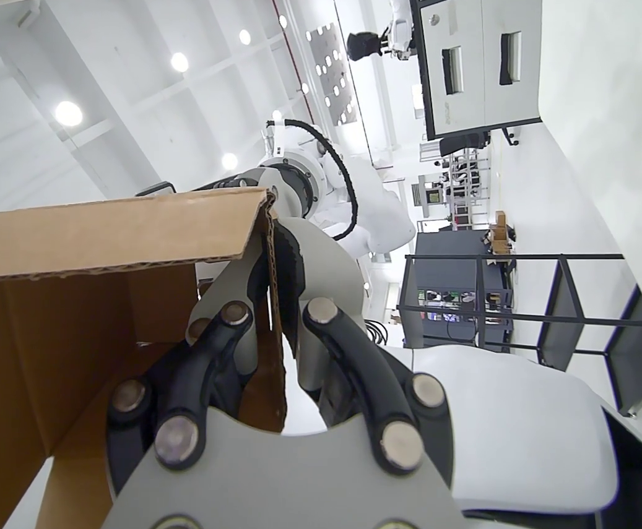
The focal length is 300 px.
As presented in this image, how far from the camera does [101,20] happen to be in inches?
133.46

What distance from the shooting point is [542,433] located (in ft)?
1.035

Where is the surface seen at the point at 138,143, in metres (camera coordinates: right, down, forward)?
(-2.676, -1.748, 3.977)

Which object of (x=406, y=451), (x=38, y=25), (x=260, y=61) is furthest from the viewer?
(x=260, y=61)

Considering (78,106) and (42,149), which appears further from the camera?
(78,106)

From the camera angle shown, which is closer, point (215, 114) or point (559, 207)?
point (559, 207)

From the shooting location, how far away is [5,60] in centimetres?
289.3

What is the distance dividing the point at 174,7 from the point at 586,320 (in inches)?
245.25

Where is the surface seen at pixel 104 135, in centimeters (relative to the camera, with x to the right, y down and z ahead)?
(-313.8, -184.3, 384.8)

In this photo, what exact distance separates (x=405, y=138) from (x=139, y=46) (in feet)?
19.519

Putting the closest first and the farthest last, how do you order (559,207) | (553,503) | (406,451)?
(406,451) → (553,503) → (559,207)

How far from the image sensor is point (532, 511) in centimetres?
28.3

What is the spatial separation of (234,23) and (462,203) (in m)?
5.902

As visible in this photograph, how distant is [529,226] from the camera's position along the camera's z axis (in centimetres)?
383.1

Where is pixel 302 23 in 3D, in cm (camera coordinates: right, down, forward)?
(-43.3, -551.4, 628.6)

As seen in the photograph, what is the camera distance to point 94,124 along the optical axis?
3.789m

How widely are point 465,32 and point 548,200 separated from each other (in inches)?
121.85

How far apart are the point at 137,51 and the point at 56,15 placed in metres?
1.019

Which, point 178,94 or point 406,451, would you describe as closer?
point 406,451

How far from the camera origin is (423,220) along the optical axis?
7224 mm

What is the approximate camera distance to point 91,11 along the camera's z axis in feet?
10.735

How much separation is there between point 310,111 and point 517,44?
23.579 ft

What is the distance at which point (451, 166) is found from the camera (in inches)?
253.48
